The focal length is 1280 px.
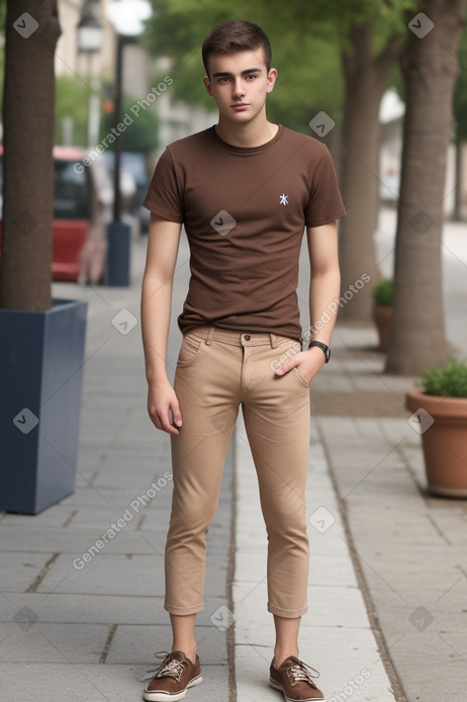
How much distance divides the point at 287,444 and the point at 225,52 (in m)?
1.16

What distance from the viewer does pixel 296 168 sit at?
3.76 meters

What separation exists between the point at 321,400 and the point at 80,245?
8.98 meters

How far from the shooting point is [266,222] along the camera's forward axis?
148 inches

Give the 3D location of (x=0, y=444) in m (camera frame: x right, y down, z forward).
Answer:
(-1.11, 0.44, 6.09)

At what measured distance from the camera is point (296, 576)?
3.95m

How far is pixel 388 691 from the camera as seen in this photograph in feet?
13.3

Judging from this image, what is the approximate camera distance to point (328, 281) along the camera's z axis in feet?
12.9

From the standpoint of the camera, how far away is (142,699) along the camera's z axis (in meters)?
3.86

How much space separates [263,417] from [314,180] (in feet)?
2.37

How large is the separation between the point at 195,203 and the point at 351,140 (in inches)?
510

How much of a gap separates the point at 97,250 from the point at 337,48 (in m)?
4.87

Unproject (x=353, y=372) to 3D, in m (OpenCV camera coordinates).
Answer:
(1.11, 0.20, 11.89)

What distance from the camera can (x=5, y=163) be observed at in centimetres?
627

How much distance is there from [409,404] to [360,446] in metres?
1.37

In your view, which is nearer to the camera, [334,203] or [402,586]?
[334,203]

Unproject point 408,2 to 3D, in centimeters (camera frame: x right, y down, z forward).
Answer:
(146, -289, 1067)

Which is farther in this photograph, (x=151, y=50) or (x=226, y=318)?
(x=151, y=50)

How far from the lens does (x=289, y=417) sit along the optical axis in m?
3.86

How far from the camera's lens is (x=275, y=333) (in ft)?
12.6

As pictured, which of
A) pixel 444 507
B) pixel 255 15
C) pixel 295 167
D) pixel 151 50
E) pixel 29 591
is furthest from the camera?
pixel 151 50

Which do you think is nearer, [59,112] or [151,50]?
[151,50]

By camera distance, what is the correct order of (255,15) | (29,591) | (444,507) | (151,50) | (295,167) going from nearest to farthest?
(295,167)
(29,591)
(444,507)
(255,15)
(151,50)
